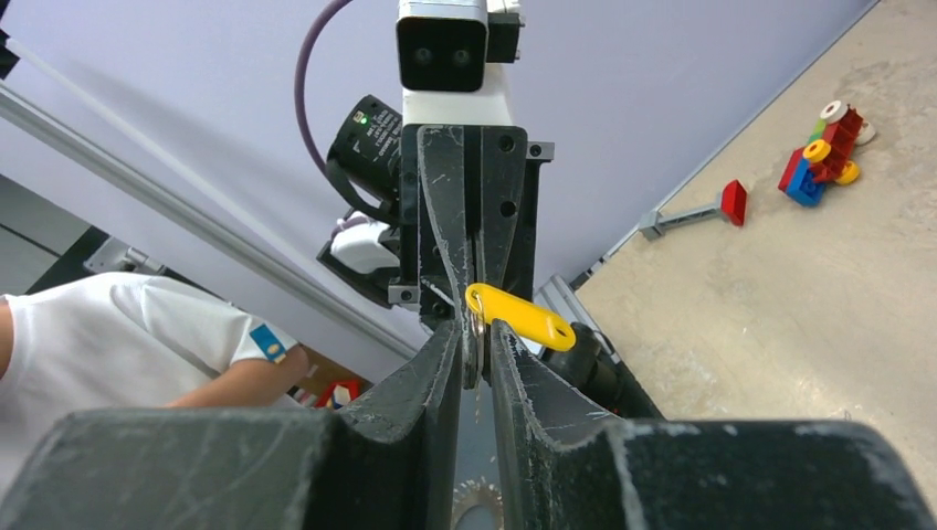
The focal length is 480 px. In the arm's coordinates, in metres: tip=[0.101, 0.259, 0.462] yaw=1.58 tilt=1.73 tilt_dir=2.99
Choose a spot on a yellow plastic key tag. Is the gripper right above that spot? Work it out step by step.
Yellow plastic key tag: pixel (538, 325)
Where the gripper would land: below the image
Error right in the image ≈ 0.008 m
Error up in the image ≈ 0.032 m
Image right, in the arm's axes = (cos(yaw), sin(yaw)) = (cos(1.58), sin(1.58)) = (-0.009, 1.000)
Image up, in the arm's axes = (-sin(yaw), cos(yaw)) = (-1.000, -0.009)
Move = error right × image right + error up × image up = 0.008 × (-0.009, 1.000) + 0.032 × (-1.000, -0.009) = (-0.032, 0.008) m
New position = tip + move = (0.101, 0.259) + (-0.032, 0.008) = (0.069, 0.267) m
Length of the move = √((-0.032)² + 0.008²) = 0.033 m
Lined up (within 0.02 m)? 0.033 ≥ 0.02, so no
